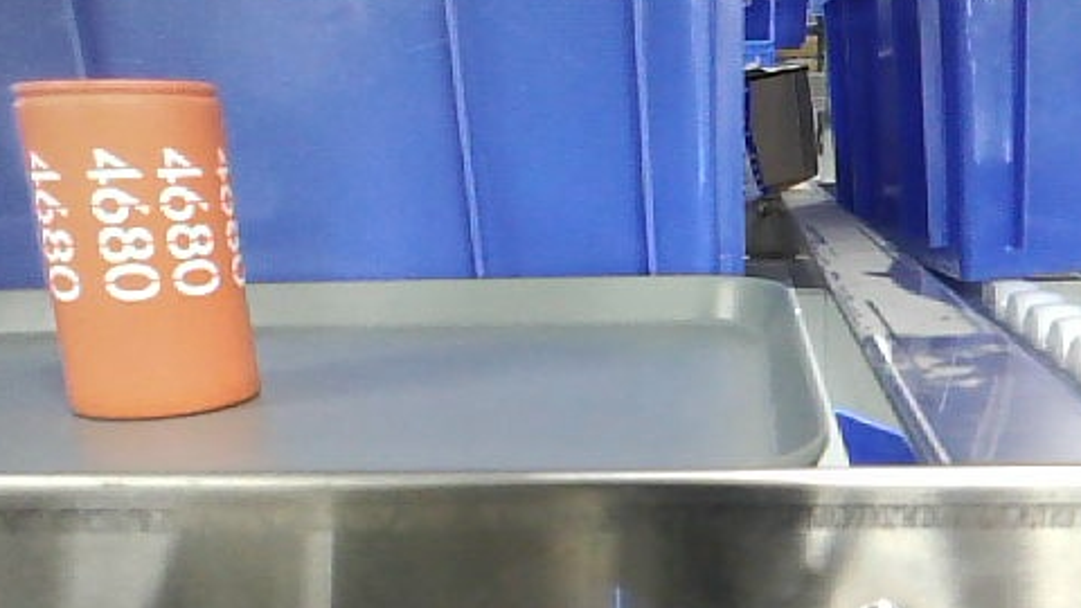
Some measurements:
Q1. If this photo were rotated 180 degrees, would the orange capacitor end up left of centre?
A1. No.

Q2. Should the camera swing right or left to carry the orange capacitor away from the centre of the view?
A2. Right.

